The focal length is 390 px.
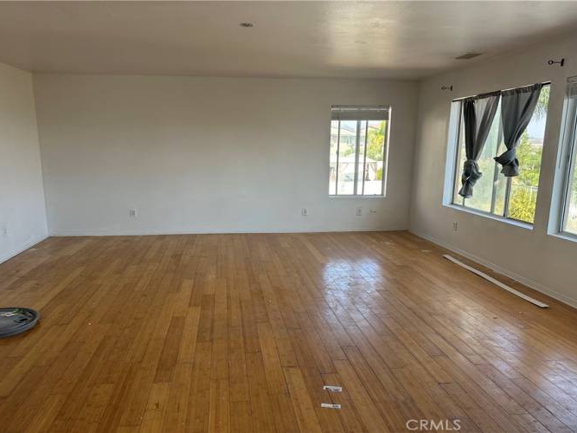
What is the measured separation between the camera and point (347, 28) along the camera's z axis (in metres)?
3.43

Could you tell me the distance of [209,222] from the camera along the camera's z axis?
21.4 ft

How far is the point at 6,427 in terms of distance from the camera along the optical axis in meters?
2.02

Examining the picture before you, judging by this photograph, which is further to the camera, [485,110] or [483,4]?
[485,110]

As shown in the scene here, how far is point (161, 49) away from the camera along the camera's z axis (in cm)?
423

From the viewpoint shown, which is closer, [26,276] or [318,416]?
[318,416]

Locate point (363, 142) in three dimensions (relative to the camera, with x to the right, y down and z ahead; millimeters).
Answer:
(1301, -1282, 6740)

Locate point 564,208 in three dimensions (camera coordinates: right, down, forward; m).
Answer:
(2.72, -0.08, 3.89)

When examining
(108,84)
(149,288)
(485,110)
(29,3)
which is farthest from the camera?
(108,84)

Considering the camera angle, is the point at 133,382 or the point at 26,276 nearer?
the point at 133,382

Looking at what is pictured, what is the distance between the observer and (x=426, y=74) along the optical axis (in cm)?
595

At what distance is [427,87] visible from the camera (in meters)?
6.31

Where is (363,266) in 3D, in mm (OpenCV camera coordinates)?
(948, 628, 4911)

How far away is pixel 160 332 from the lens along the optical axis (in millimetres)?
3084

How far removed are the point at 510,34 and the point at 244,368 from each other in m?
3.76

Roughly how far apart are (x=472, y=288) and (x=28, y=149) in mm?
6171

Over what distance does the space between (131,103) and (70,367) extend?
4534 millimetres

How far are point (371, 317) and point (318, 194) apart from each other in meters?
3.54

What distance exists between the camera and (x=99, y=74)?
586cm

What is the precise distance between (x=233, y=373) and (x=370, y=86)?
5.39 metres

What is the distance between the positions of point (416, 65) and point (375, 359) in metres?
4.05

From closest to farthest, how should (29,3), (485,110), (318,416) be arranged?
(318,416)
(29,3)
(485,110)

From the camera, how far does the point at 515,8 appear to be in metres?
2.94
